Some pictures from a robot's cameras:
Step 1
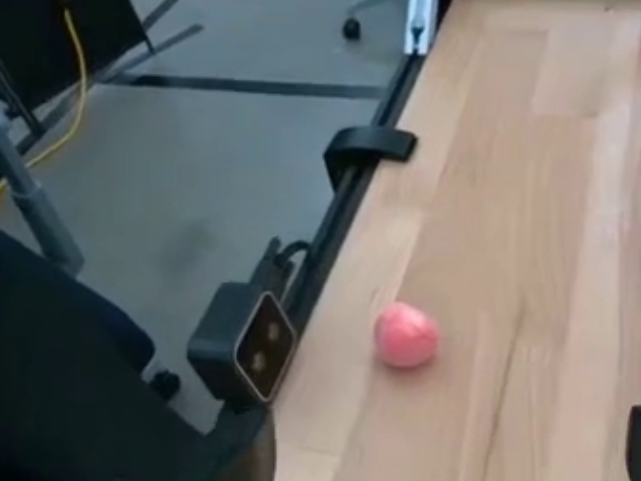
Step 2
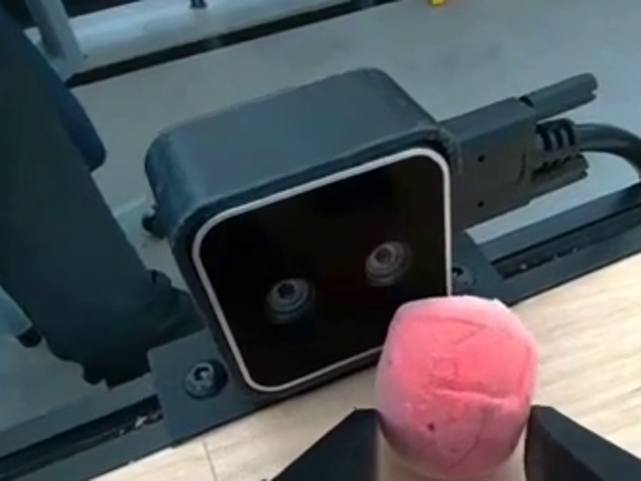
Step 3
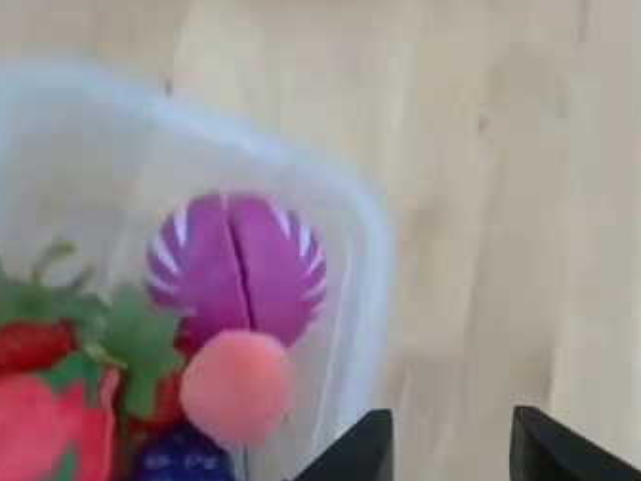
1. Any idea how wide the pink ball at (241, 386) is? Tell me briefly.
The real-world width of the pink ball at (241, 386) is close to 3.0 cm.
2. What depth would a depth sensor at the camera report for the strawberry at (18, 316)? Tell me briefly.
Looking through the camera, the strawberry at (18, 316) is about 15.9 cm away.
